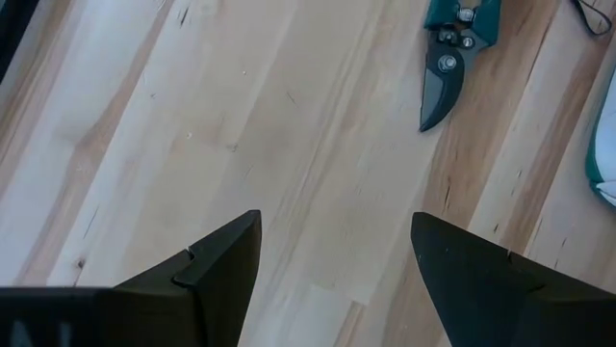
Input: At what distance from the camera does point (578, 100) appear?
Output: 9.0 inches
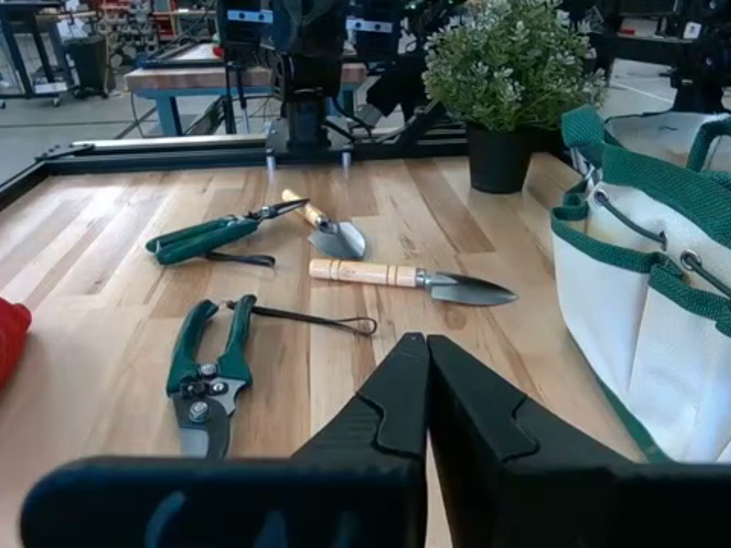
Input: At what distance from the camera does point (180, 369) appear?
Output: 12.5 inches
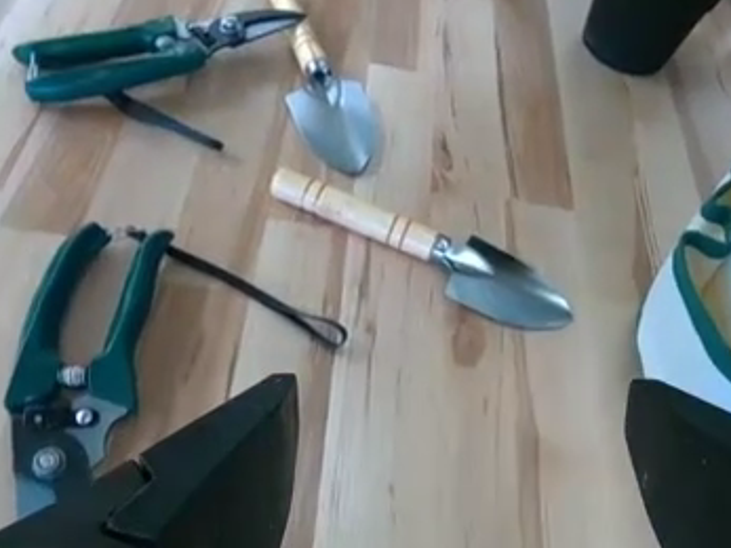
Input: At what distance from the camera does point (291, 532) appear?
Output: 10.9 inches
